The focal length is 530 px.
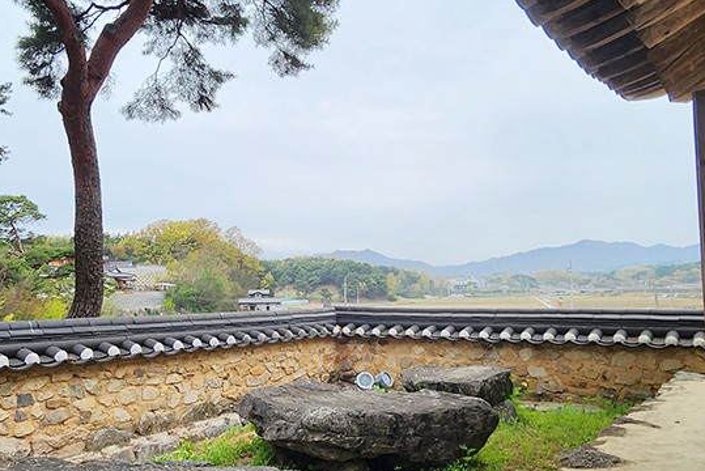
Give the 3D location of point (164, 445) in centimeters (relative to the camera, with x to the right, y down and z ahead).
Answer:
(-202, 225, 519)

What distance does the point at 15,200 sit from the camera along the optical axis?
526 inches

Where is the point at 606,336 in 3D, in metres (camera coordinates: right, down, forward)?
(3.20, 1.38, 7.66)

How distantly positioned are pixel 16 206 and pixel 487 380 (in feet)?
43.8

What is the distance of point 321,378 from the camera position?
9.01 meters

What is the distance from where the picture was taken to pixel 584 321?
26.1 ft

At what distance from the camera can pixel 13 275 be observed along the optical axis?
10.8 metres

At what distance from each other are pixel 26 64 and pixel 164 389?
7.31 metres

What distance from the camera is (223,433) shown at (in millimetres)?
5859

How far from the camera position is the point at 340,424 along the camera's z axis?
4057 millimetres

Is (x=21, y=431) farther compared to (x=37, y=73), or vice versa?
(x=37, y=73)

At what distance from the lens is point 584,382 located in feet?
25.4

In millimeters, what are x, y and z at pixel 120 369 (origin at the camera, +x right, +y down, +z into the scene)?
(-2513, 1456, 5231)

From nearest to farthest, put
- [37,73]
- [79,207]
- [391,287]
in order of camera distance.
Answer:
1. [79,207]
2. [37,73]
3. [391,287]

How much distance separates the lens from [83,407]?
479 centimetres

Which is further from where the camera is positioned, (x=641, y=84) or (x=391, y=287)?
(x=391, y=287)

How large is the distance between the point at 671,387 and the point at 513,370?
2680 mm

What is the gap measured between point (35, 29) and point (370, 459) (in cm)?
933

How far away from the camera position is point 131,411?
5.28m

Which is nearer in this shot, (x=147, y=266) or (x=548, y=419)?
(x=548, y=419)

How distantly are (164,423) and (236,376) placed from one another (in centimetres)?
144

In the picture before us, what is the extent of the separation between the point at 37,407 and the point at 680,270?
41.8m

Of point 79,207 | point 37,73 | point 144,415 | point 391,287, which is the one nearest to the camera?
point 144,415
